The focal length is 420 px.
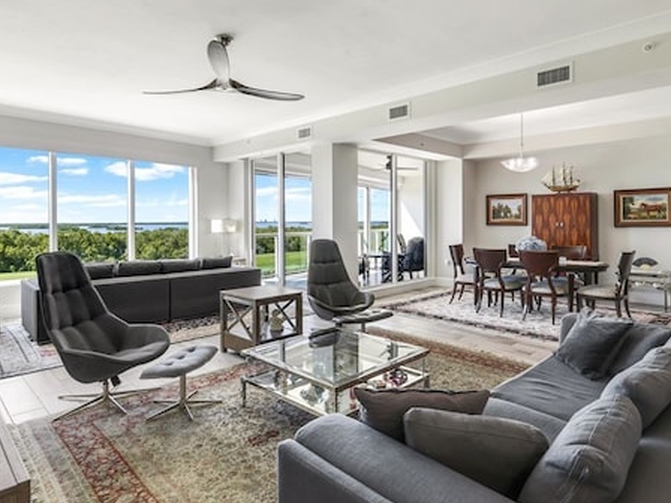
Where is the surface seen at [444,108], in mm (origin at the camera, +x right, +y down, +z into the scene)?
(1171, -1544, 4369)

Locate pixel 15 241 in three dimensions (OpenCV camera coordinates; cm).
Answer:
(-459, -16, 610)

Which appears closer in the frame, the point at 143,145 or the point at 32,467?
the point at 32,467

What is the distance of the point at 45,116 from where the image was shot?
234 inches

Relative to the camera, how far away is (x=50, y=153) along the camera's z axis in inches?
245

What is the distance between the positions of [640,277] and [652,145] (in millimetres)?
2072

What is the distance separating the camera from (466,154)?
772 cm

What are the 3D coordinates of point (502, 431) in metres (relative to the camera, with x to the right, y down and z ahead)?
(0.47, 0.50, 1.19)

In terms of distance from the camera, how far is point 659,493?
1045 mm

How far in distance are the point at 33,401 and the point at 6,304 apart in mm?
3664

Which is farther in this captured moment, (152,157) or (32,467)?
(152,157)

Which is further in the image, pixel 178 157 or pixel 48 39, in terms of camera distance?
pixel 178 157

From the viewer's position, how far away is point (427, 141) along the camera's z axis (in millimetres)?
7109

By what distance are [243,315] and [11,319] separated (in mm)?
3769

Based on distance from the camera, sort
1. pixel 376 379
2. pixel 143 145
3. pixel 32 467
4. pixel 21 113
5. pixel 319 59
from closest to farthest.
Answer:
pixel 32 467 < pixel 376 379 < pixel 319 59 < pixel 21 113 < pixel 143 145

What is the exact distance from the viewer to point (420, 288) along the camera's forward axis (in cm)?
778

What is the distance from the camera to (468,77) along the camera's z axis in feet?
13.5

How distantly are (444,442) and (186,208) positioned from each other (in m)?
7.57

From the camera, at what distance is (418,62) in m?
3.92

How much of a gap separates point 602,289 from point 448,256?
313 centimetres

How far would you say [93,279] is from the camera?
4.82m

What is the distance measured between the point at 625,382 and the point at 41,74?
5.49m

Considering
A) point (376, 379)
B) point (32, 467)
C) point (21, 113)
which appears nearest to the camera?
point (32, 467)
